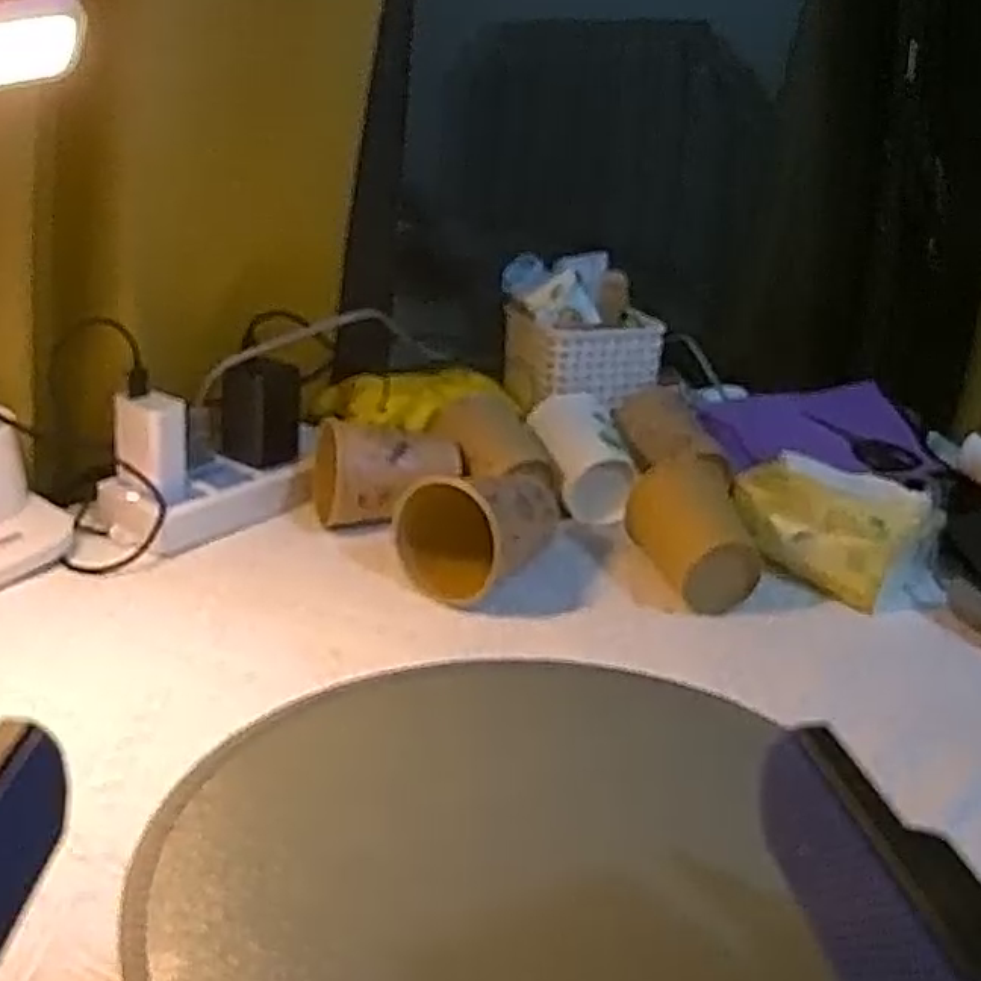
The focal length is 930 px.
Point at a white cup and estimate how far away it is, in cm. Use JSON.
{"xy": [592, 459], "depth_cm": 60.9}
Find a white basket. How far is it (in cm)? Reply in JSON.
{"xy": [609, 364], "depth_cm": 67.9}
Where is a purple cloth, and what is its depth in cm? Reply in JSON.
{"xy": [819, 426], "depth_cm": 72.3}
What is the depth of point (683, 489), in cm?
54.3
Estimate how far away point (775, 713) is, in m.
0.432
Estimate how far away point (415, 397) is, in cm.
66.4
